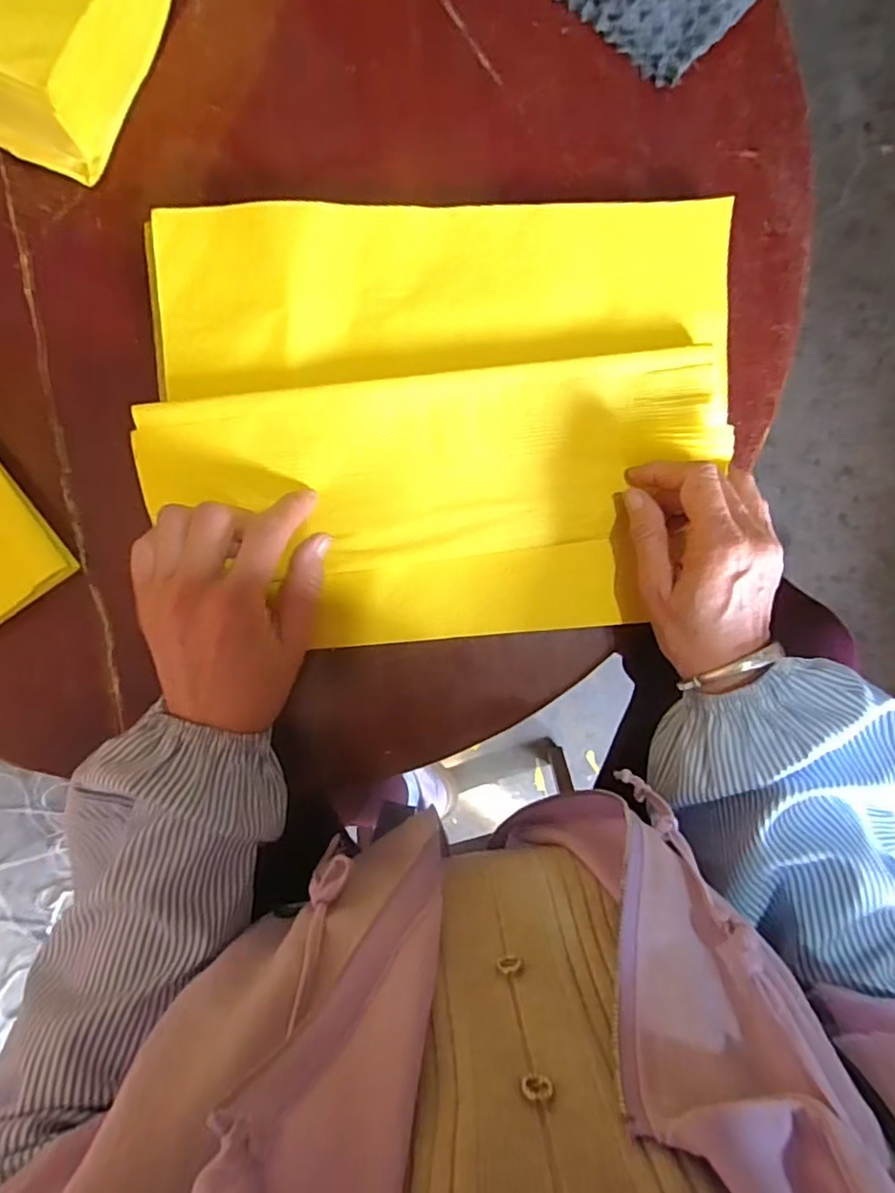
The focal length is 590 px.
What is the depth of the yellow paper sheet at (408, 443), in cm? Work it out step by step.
Edge pixels: (131, 428), (733, 428)
Real span ≈ 37.5 cm
Apparent span = 733 - 131 = 602 px
Distance = focal length · real span / apparent span = 590 · 37.5 / 602 = 36.8 cm
